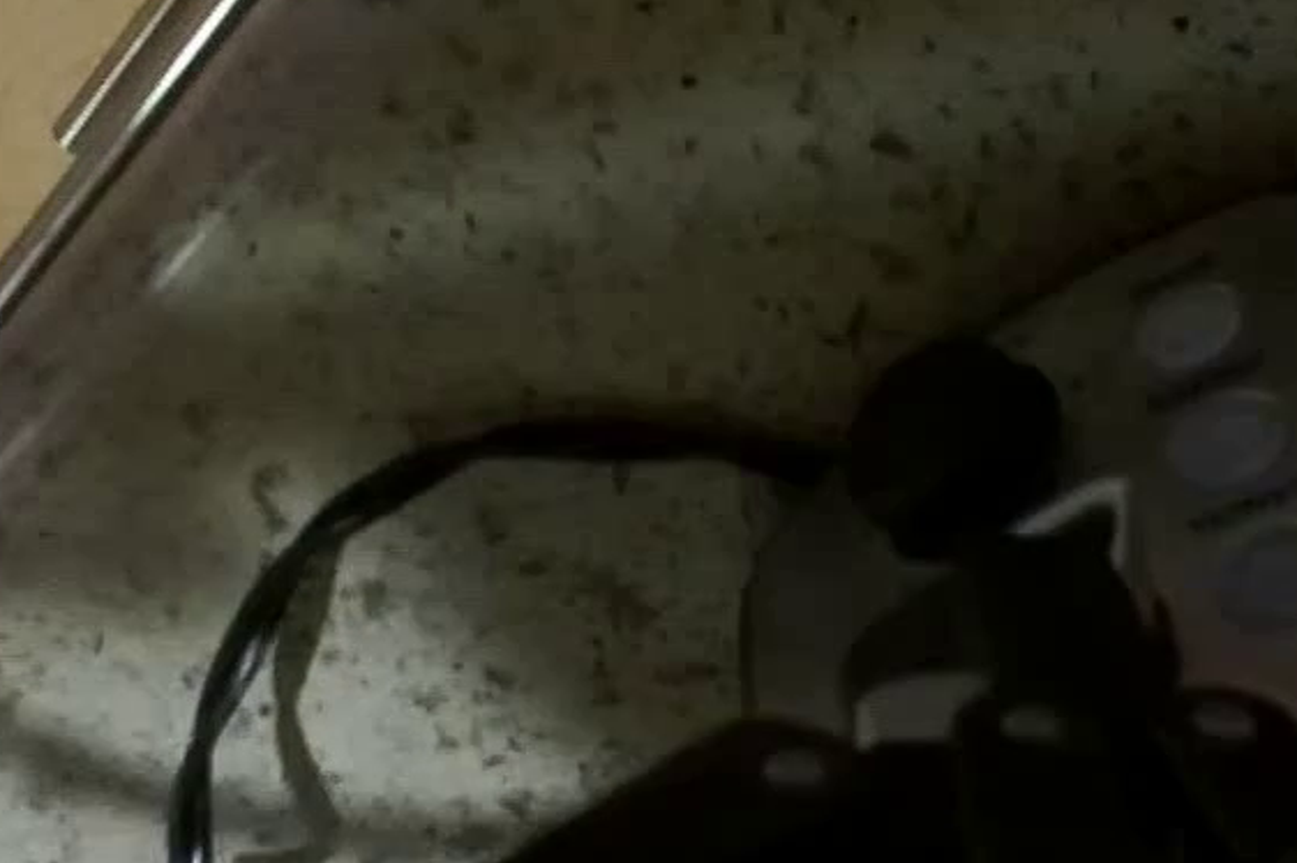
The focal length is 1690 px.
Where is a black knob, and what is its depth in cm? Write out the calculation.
Position in the image: (954, 439)
Endpoints: (862, 509), (1044, 378)
Span in the image = √((1044 − 862)² + (509 − 378)²) = 224 px
Physical span ≈ 2.8 cm
Distance from the camera = focal length × physical span ÷ span in the image = 1690 × 2.8 ÷ 224 = 21.1 cm
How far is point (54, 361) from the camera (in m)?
0.26
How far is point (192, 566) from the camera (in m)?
0.29
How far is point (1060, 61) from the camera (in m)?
0.23
